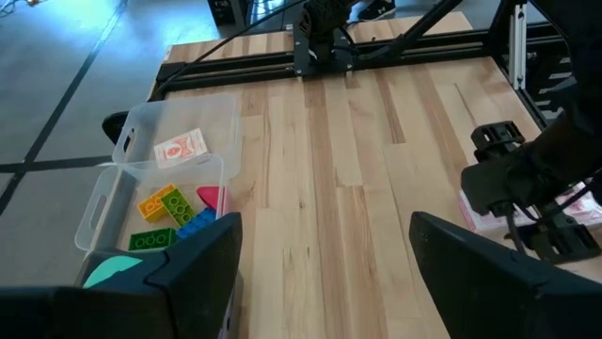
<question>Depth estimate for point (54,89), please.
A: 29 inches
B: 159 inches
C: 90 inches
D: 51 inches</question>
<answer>C</answer>
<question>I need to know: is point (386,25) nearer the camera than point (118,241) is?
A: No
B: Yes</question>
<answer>A</answer>
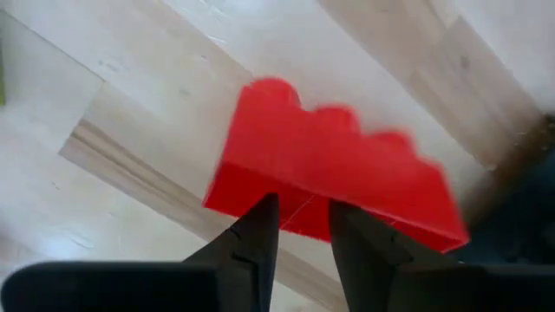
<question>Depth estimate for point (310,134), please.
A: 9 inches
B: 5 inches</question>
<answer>B</answer>
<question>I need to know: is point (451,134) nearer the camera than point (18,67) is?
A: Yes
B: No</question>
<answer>B</answer>
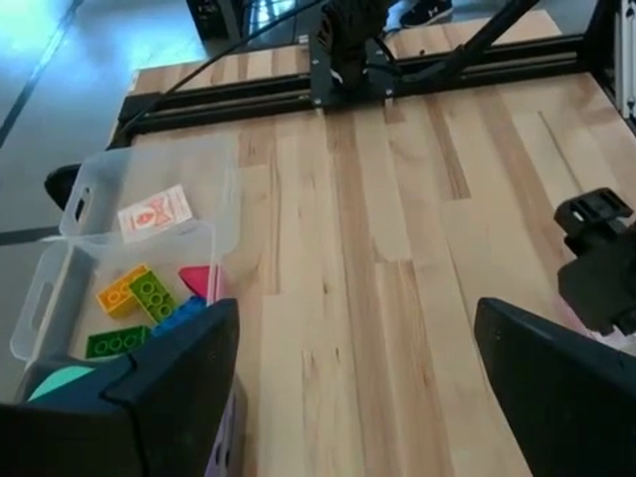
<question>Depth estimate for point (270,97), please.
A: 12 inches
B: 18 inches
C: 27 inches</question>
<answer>C</answer>
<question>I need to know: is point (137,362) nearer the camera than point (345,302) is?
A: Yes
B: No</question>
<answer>A</answer>
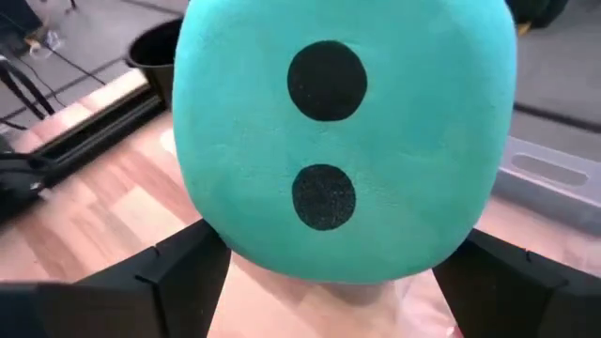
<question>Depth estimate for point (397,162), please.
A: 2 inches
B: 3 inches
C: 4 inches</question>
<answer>B</answer>
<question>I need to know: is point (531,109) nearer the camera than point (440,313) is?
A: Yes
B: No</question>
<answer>B</answer>
